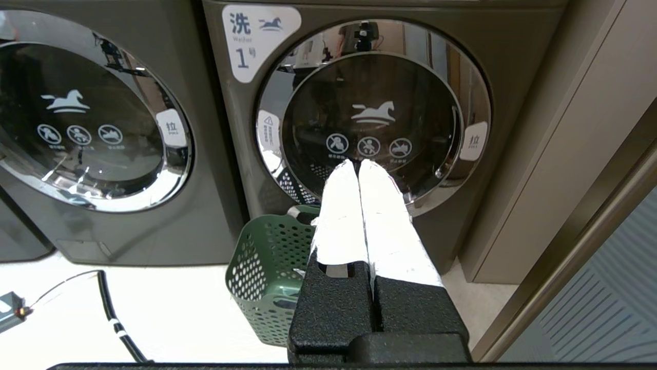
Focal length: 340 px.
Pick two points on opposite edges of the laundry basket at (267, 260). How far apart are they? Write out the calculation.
Real size: about 30.0 cm
Endpoints: (251, 327), (279, 215)
Size in pixels = sqrt((279 - 251)^2 + (327 - 215)^2) = 115 px
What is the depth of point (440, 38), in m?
0.614
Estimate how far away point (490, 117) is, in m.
0.718
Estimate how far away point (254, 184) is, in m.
0.903
